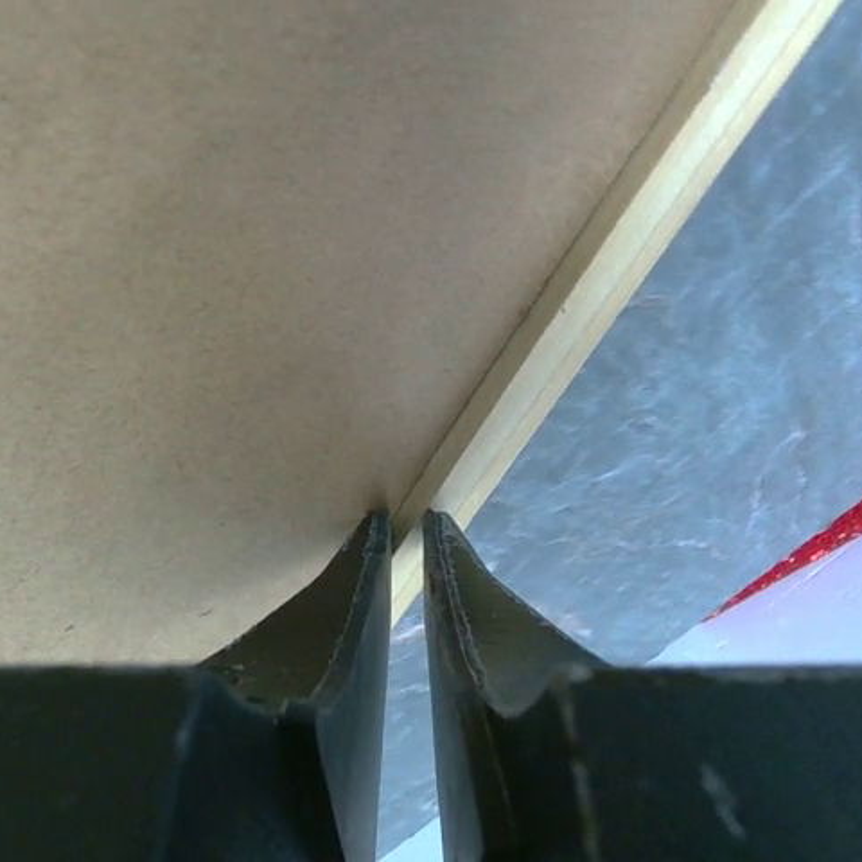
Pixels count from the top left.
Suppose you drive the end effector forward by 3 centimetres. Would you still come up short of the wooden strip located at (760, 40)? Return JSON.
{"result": true}

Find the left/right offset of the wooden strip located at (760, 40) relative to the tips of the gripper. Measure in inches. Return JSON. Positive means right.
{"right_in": 2.3}

